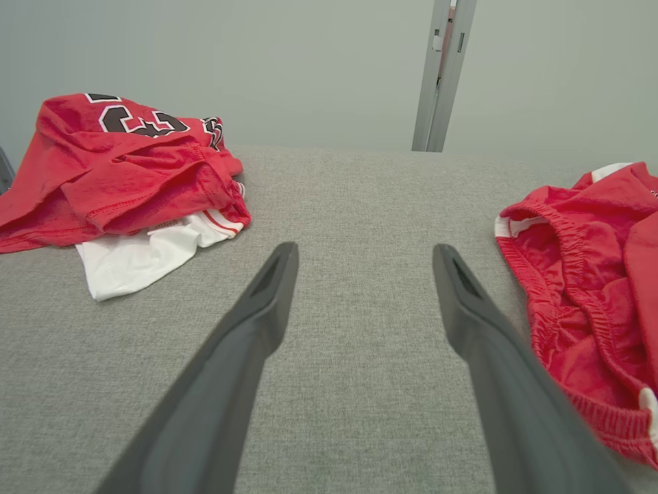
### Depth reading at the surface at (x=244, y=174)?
37.7 cm

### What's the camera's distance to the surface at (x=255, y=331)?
7.5 cm

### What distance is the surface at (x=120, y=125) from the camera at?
32.9 cm

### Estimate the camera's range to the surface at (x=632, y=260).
22.4 cm

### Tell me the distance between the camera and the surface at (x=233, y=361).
6.9 cm

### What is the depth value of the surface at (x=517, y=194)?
34.6 cm

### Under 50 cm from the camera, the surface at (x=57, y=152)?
yes

